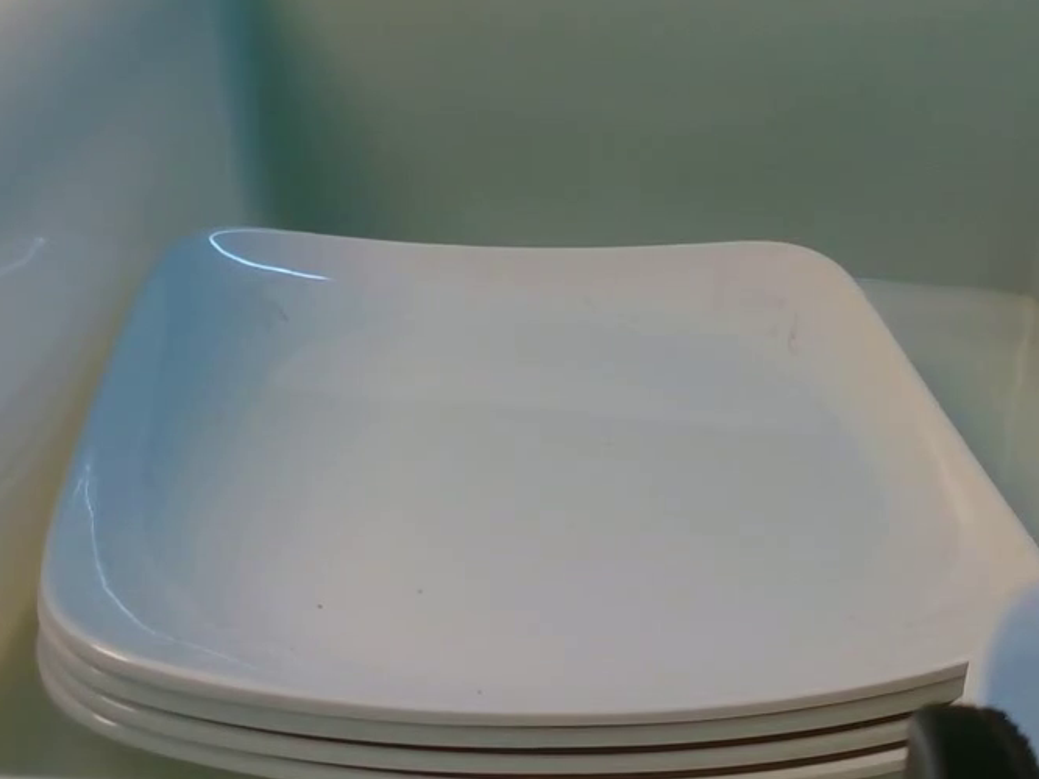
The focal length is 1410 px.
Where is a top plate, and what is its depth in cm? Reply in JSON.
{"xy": [493, 483], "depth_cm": 38.1}
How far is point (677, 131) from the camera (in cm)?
55.4
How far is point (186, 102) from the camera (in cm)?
48.2
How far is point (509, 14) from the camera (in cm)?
53.2
